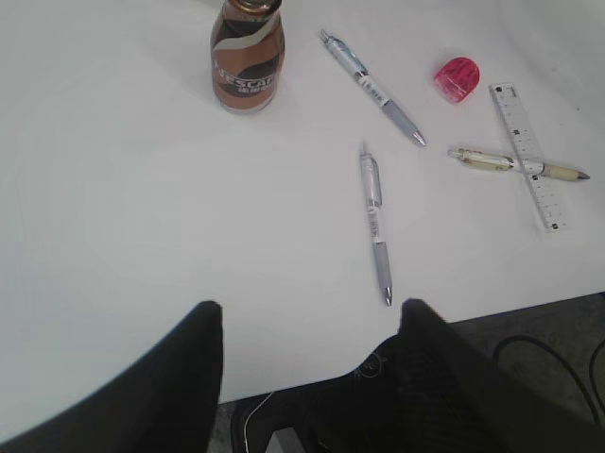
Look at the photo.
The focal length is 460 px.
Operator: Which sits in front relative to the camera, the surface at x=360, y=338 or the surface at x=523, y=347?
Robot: surface at x=360, y=338
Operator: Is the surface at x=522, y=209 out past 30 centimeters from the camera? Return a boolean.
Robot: True
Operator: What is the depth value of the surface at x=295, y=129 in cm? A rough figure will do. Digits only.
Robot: 43
